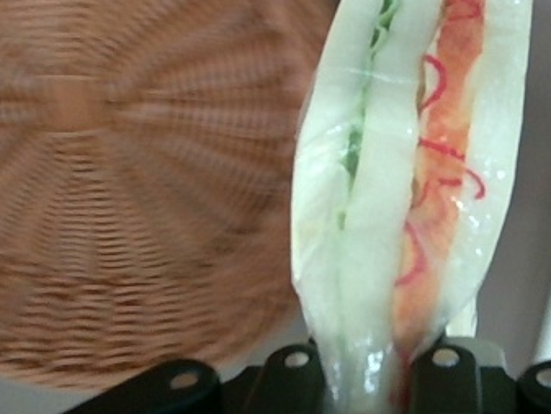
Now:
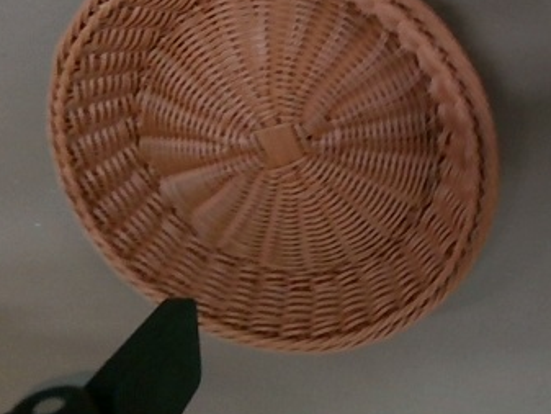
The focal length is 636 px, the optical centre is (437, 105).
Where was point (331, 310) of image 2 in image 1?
[89, 334]
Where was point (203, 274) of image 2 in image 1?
out of view
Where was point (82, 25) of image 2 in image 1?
out of view
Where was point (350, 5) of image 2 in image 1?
out of view
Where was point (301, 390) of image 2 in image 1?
out of view
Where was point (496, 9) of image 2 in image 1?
hidden
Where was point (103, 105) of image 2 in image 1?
out of view
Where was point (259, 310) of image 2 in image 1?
out of view
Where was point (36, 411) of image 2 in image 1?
on the gripper
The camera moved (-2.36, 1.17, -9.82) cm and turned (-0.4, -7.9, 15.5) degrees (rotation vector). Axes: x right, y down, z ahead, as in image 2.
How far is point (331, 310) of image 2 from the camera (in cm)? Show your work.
Match in image 1: (89, 334)
Lens distortion: small
Without the rotation = (89, 334) rotated by (0.4, 7.9, -15.5) degrees = (262, 385)
Parallax in y = 385 − 310 = 75 px
Pixels from centre = 385 − 105 = 280 px
Depth = (focal length × move down − pixels from centre × move ahead) ÷ parallax = (636 × 1.17 − 280 × (-9.82)) ÷ 75 = (744.12 − (-2749.6)) ÷ 75 = 3493.72 ÷ 75 = 46.6 cm
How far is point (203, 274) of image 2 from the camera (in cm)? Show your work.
Match in image 1: out of view, so can't triangulate
Estimated depth ≈ 46.7 cm
